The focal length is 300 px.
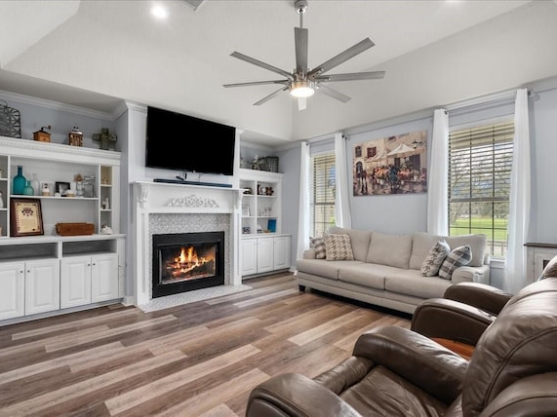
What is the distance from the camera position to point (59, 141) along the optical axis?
4.20 meters

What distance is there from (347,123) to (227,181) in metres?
2.29

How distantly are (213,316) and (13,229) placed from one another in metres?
2.64

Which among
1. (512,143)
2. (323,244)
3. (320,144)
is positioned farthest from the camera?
(320,144)

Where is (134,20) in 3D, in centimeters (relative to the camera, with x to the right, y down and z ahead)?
(-163, -212, 341)

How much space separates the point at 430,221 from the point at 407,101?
1.77m

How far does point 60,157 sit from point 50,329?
6.93ft

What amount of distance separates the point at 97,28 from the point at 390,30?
135 inches

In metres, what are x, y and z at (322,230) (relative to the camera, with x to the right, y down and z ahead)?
(0.88, 0.44, 6.15)

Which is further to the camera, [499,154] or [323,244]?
[323,244]

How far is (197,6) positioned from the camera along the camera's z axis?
10.2 feet

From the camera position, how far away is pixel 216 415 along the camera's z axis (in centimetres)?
195

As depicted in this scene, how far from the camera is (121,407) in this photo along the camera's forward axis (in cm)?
200

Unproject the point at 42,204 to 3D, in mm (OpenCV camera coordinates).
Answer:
(-3148, -58, 4009)

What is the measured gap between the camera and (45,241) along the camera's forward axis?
358 cm

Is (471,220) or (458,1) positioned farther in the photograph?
(471,220)

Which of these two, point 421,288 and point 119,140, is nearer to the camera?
point 421,288

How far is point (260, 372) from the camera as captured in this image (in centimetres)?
247

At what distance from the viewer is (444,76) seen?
159 inches

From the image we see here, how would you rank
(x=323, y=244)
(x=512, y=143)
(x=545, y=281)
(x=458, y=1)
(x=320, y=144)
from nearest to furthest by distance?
(x=545, y=281)
(x=458, y=1)
(x=512, y=143)
(x=323, y=244)
(x=320, y=144)

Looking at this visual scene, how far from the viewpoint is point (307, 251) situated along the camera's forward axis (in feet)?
16.6

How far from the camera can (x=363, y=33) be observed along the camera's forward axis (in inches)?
145

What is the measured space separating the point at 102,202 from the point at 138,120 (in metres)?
1.31
